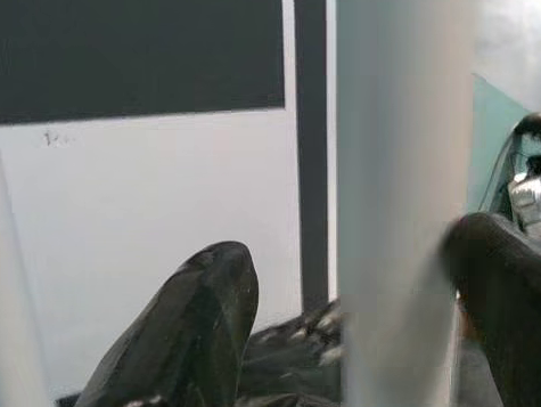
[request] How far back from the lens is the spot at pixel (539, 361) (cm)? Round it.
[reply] approximately 6 centimetres
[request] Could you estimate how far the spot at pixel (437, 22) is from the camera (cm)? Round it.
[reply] approximately 9 centimetres
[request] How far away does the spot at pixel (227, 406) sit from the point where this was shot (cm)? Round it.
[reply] approximately 8 centimetres
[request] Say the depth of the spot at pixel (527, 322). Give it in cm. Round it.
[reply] approximately 7 centimetres
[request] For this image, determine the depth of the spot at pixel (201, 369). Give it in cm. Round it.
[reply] approximately 7 centimetres
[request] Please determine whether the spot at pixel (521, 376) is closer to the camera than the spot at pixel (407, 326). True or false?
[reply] true
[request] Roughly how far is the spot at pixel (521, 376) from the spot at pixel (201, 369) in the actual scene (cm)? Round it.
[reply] approximately 5 centimetres
